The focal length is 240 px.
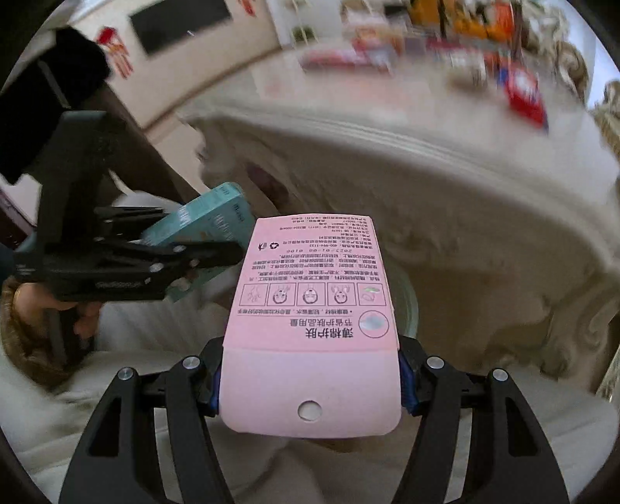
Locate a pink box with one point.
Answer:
(312,321)

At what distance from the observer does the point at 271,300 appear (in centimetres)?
8.6

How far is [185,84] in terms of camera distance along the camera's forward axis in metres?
2.037

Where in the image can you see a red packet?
(522, 92)

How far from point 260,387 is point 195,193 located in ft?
2.422

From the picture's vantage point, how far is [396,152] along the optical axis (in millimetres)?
146

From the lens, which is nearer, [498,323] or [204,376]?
[204,376]

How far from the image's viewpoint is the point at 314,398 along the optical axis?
0.063 meters

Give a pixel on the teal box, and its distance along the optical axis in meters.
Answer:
(209, 221), 0.146 meters

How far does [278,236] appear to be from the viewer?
111 mm

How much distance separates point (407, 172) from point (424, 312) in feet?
1.563

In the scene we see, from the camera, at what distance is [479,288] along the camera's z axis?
519 millimetres

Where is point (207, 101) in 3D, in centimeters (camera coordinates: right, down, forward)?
(-16.1, -23.4, 27.9)

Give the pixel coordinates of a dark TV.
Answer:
(178,19)

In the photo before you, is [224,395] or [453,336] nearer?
[224,395]

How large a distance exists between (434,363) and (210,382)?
77 millimetres

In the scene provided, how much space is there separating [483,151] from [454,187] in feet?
0.118

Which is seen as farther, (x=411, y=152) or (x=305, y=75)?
(x=305, y=75)

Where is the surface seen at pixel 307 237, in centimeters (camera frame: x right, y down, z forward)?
(-0.3, -0.8, 10.9)

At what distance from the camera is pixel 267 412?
60 millimetres

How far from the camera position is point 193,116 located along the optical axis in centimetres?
30.0
